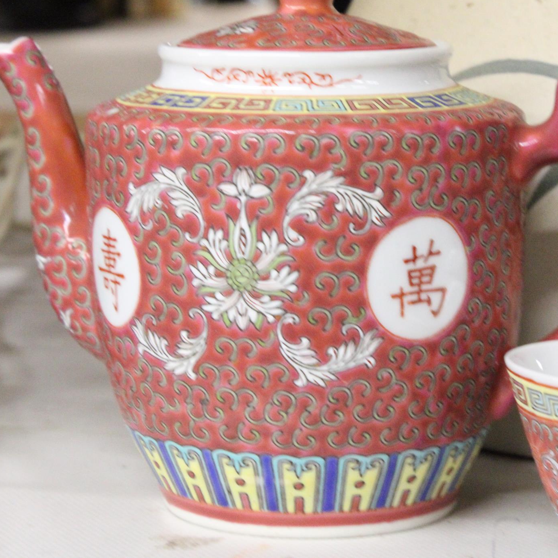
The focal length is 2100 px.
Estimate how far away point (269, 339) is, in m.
0.618
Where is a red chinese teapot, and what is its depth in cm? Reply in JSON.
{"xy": [311, 253], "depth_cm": 61.2}
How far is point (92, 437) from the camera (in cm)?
76.5
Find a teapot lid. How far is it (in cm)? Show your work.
Pixel: (305, 8)
Edges: (178, 42), (432, 42)
Apparent size = 432 - 178 = 254 px
Actual size ~ 7.8 cm
Depth = focal length * actual size / apparent size = 2100 * 7.8 / 254 = 64.5 cm
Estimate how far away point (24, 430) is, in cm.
77.5
